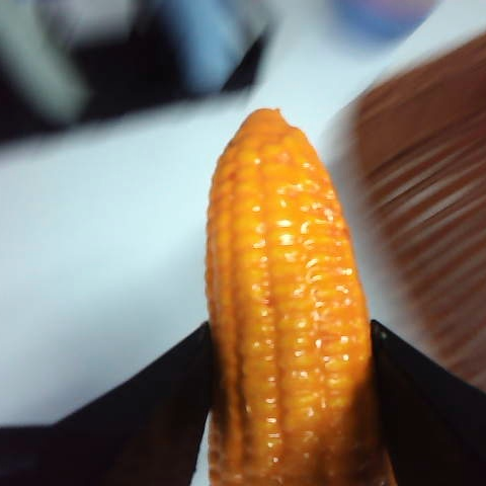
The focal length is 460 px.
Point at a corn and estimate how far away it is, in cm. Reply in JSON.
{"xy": [287, 324], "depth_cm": 10.6}
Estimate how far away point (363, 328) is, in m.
0.113
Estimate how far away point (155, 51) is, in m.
0.508
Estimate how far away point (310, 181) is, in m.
0.120
